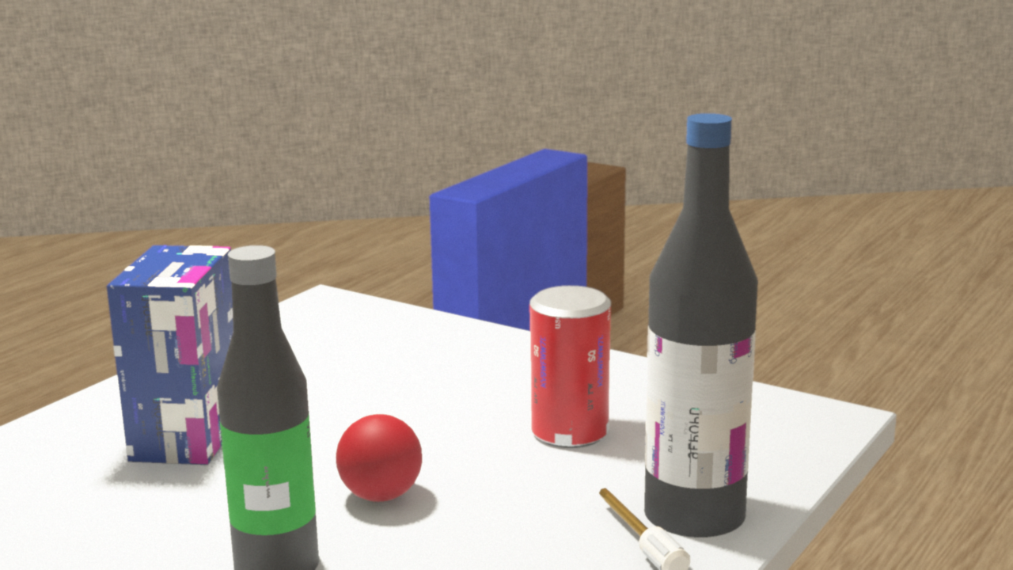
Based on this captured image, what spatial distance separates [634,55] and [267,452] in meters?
3.750

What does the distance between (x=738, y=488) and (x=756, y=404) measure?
0.736 feet

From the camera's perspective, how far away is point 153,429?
1.091m

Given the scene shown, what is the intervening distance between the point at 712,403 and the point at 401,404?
353mm

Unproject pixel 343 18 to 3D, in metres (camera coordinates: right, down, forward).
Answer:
(-0.524, -0.854, 4.326)

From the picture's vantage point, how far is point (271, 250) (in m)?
0.880

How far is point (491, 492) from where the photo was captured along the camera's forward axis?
104.8 cm

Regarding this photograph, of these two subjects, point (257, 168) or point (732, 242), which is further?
point (257, 168)

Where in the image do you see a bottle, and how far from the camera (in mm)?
[265, 427], 886 mm

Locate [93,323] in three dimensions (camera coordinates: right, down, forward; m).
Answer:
(-1.121, 0.104, 3.663)

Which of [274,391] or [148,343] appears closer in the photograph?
[274,391]

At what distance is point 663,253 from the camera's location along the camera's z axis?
3.090 ft

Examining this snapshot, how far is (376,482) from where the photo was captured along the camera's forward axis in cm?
100.3

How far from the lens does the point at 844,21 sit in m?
4.548

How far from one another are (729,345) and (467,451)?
278mm

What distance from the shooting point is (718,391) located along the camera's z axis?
94.1cm

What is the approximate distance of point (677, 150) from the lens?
4621mm

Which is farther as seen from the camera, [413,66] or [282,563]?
[413,66]
